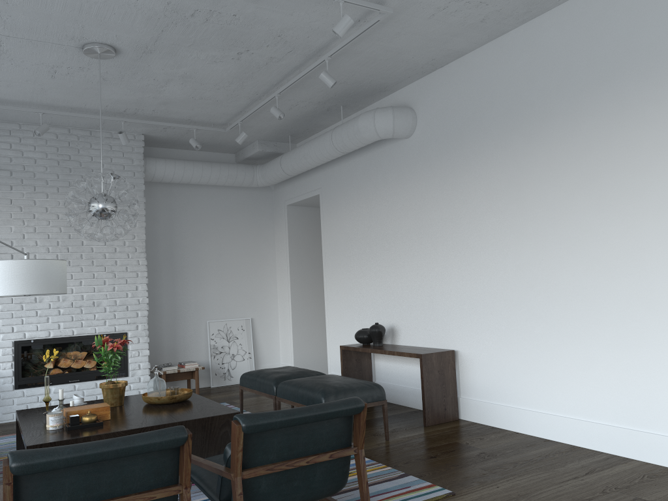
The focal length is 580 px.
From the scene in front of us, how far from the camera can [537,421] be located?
4.45 m

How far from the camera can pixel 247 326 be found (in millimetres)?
8107

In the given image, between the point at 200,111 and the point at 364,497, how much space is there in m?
4.77

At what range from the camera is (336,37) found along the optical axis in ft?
15.2

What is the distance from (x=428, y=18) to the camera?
4.39 meters

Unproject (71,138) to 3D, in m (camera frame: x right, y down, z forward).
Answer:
(-3.00, -1.28, 6.61)

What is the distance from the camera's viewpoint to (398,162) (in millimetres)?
5950

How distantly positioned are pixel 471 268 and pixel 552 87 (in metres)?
1.62

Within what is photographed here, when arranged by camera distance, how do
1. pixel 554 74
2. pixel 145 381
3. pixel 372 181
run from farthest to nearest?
pixel 145 381 > pixel 372 181 > pixel 554 74

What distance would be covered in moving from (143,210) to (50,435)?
3.81 meters

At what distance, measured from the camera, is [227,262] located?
807 cm

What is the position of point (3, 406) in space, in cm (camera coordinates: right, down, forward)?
(-346, 164, 606)

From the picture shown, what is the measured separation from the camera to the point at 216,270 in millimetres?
7980

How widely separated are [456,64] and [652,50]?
6.02 ft

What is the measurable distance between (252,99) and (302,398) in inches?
124

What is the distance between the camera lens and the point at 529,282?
4535mm

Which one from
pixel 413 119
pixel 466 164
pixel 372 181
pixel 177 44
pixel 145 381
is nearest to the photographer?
pixel 177 44

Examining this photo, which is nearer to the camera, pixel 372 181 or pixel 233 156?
pixel 372 181

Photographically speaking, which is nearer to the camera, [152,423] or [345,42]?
[152,423]

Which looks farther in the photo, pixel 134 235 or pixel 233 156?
pixel 233 156

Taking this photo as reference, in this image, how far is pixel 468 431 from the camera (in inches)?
186

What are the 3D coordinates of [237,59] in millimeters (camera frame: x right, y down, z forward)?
(-833, -1640, 4972)

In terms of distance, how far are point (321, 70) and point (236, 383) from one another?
448 cm
